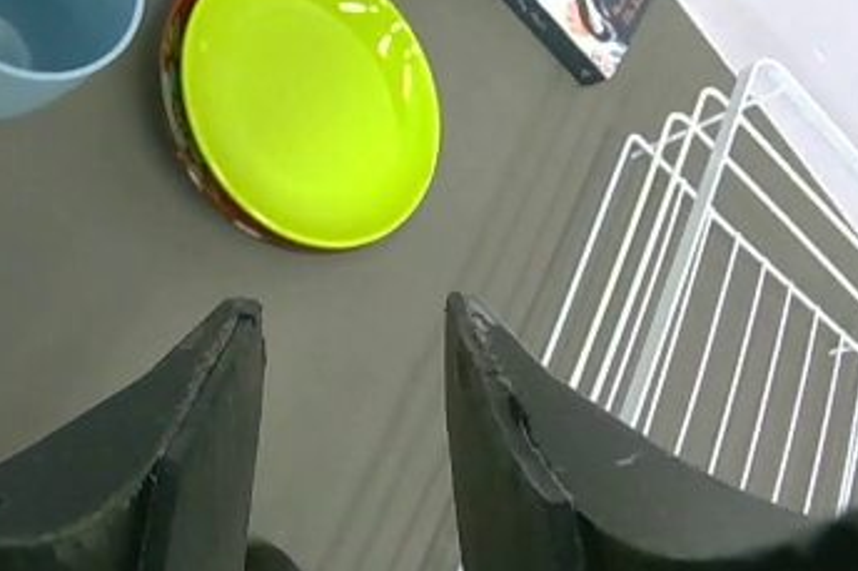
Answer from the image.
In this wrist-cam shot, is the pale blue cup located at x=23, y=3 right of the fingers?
No
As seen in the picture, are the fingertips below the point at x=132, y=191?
Yes
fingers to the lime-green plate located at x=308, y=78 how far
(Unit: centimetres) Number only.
35.5
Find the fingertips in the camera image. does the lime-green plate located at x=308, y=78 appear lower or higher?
Higher
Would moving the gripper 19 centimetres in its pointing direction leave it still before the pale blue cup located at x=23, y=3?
Yes
